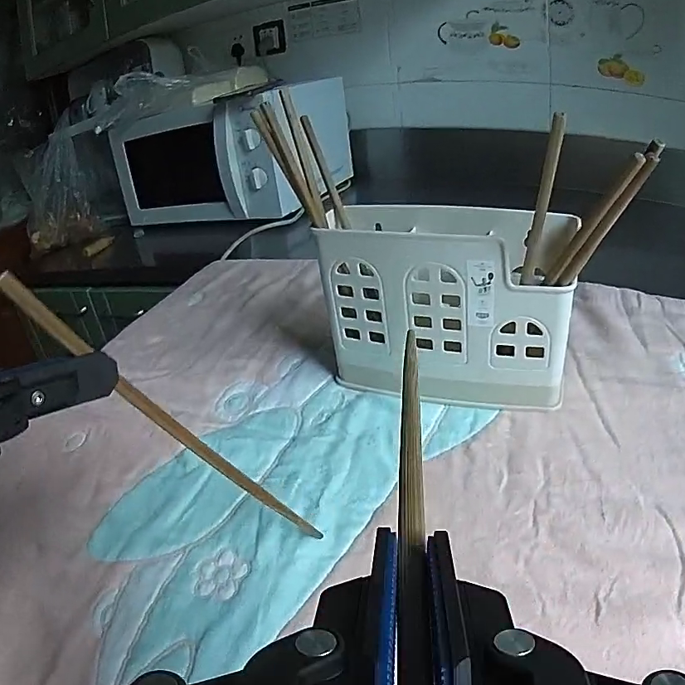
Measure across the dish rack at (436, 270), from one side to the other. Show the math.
True size: about 15.8 cm
Opposite edges: (436, 401), (447, 205)
Apparent size = sqrt((447 - 436)^2 + (401 - 205)^2) = 196 px
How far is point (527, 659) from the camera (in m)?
0.074
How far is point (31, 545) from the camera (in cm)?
31.9
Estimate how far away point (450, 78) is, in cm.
91.8
